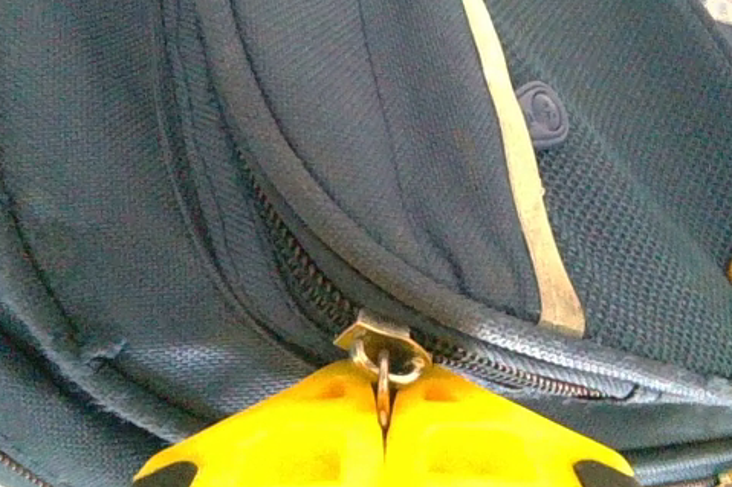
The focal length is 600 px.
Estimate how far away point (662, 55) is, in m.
0.146
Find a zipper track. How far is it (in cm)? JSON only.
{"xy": [315, 295], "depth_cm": 8.9}
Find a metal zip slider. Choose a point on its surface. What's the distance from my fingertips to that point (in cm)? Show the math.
Where the fingertips would meet: pixel (381, 400), depth ≈ 9.3 cm
Metal zip slider: pixel (381, 345), depth ≈ 8.5 cm
Forward = object depth - fingertip depth = 8.5 - 9.3 = -0.8 cm
Right of the fingertips ≈ 0.0 cm
Down from the fingertips ≈ -1.1 cm
Straight-line distance = √(forward² + right² + down²) = √((-0.8)² + 0.0² + (-1.1)²) = 1.4 cm
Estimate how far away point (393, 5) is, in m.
0.106
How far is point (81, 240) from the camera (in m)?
0.089
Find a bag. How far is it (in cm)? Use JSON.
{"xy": [240, 78], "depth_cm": 9.0}
